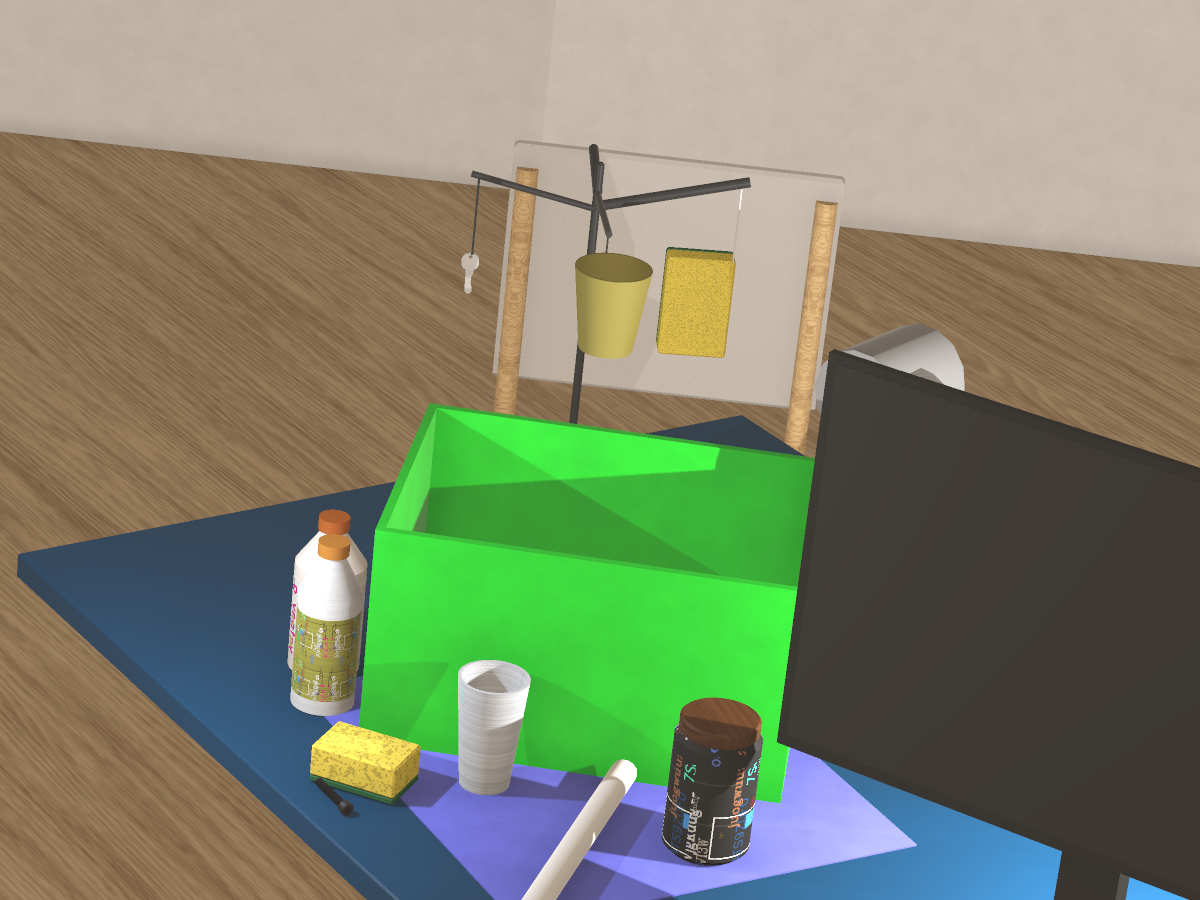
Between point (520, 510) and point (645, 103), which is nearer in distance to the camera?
point (520, 510)

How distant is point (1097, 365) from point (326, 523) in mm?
3140

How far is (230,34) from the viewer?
6.912 meters

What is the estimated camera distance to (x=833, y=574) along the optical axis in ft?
10.613

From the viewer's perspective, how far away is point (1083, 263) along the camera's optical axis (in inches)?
273.49

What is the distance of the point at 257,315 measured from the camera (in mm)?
6330

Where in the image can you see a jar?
[712,781]

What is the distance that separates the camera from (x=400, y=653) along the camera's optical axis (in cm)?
347.3

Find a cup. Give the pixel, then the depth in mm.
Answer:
[610,302], 3731 mm

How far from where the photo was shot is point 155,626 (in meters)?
3.687

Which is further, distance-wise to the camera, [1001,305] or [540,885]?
[1001,305]

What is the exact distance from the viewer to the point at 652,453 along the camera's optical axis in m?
3.680

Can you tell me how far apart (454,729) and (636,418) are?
8.604ft

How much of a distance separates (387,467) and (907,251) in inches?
57.58

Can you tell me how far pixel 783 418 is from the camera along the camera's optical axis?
615.3 centimetres

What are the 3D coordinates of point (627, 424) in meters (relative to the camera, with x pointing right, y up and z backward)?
(0.045, 0.041, -6.069)

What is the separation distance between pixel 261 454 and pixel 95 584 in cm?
207.2

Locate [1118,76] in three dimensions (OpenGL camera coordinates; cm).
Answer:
(94.7, 68.2, -684.8)

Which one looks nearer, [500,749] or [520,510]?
[500,749]
